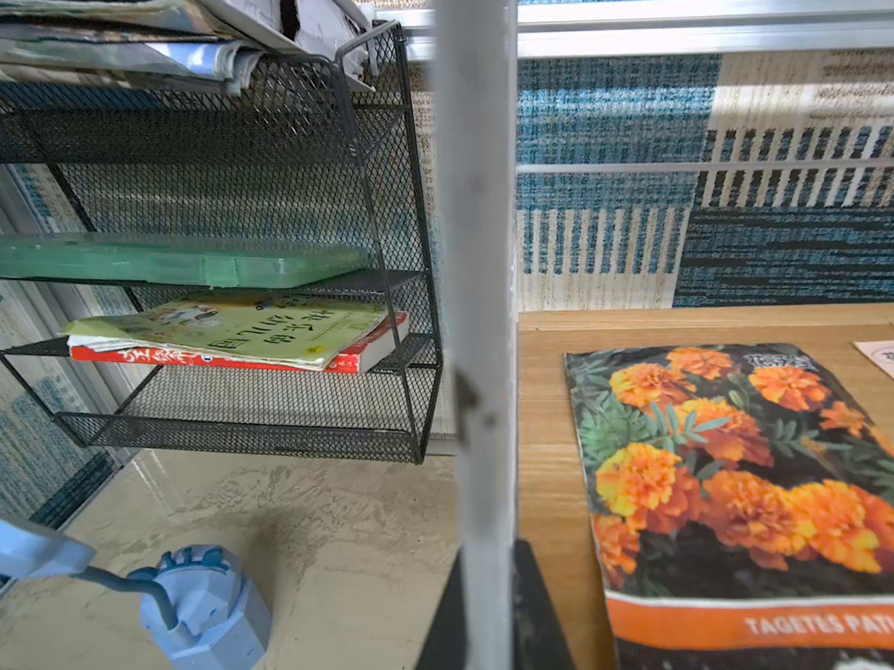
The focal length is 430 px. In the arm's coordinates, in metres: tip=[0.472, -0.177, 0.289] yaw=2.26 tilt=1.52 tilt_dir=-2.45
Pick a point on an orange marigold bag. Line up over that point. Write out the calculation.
Orange marigold bag: pixel (769, 512)
Spot straight below the gripper: (501, 622)
Offset right in the picture: about 0.077 m
Offset up in the picture: about 0.024 m
Picture right, in the arm's axes = (cos(yaw), sin(yaw)) = (cos(2.26), sin(2.26)) = (-0.636, 0.772)
Picture up, in the arm's axes = (-sin(yaw), cos(yaw)) = (-0.772, -0.636)
Move = offset right * picture right + offset up * picture up = 0.077 * (-0.636, 0.772) + 0.024 * (-0.772, -0.636) = (-0.068, 0.044) m
Target = tip + move = (0.472, -0.177) + (-0.068, 0.044) = (0.404, -0.133) m
Distance to move = sqrt((-0.068)^2 + 0.044^2) = 0.081 m
Lined up before the move (within 0.02 m)? 0.081 >= 0.02, so no
